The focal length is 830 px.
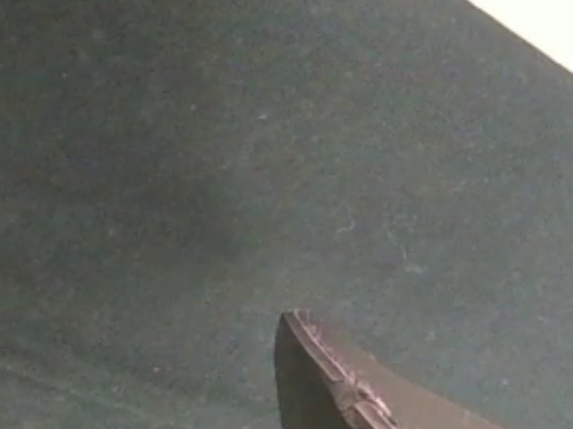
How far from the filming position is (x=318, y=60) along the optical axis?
0.168 m

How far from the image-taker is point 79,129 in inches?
5.77

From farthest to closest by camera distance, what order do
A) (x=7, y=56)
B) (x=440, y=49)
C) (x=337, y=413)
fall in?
1. (x=440, y=49)
2. (x=7, y=56)
3. (x=337, y=413)

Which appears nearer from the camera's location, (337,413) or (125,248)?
(337,413)

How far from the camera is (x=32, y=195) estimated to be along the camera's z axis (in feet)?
0.478

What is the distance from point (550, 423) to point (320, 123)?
124mm

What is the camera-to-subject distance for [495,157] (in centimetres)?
20.2

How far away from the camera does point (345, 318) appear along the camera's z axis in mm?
194

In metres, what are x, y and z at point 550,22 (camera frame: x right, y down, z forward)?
(0.058, -0.043, 0.197)

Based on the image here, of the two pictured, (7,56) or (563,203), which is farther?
(563,203)

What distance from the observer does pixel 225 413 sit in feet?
0.605

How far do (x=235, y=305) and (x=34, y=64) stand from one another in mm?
67

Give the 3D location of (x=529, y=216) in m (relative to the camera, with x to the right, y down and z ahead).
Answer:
(0.058, 0.001, 0.214)

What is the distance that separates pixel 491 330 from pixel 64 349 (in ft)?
0.369

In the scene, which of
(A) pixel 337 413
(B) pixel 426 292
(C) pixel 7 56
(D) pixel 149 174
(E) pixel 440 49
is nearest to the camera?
(A) pixel 337 413

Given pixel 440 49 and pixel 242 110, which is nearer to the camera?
pixel 242 110

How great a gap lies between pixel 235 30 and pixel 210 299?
0.055 m

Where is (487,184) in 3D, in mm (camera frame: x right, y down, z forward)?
(46, -7, 203)

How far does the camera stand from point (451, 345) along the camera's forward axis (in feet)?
0.704

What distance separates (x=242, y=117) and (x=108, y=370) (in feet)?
0.189

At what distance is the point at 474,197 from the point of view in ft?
0.663

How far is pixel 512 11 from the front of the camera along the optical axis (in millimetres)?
190

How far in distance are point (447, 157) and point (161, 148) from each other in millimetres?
70
